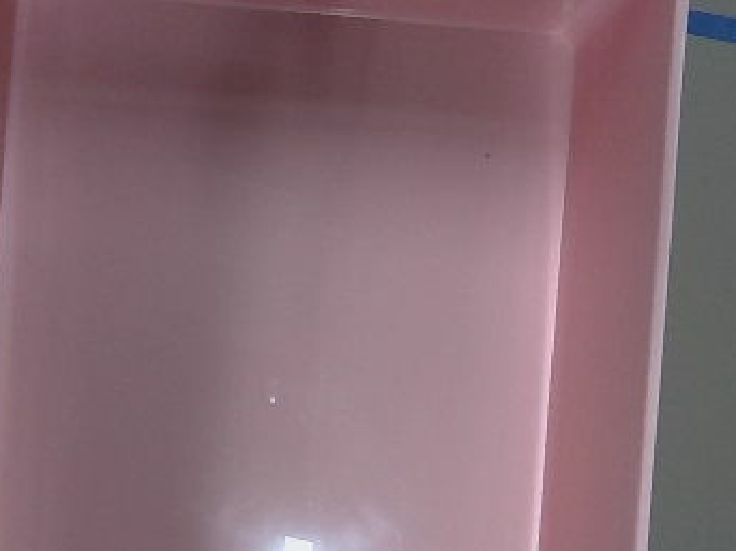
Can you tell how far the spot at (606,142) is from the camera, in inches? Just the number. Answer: 14.1
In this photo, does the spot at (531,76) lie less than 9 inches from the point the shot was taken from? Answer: no
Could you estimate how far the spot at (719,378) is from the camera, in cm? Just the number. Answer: 40.2
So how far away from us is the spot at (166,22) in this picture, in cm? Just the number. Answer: 39.6
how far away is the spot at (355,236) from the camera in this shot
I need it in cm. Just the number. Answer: 39.6
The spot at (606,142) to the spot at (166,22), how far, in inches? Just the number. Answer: 7.0
